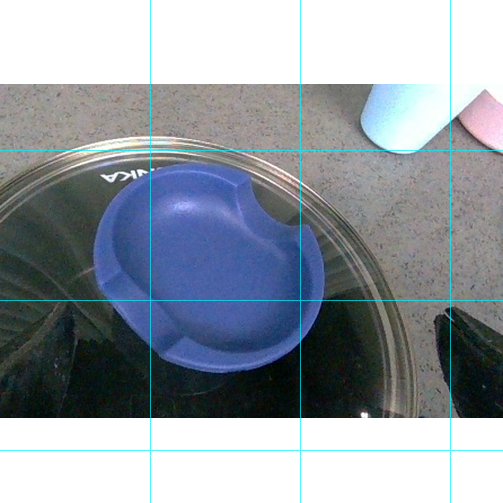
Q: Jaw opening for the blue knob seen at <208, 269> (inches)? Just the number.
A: 2.4
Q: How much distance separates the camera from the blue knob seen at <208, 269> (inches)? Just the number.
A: 4.8
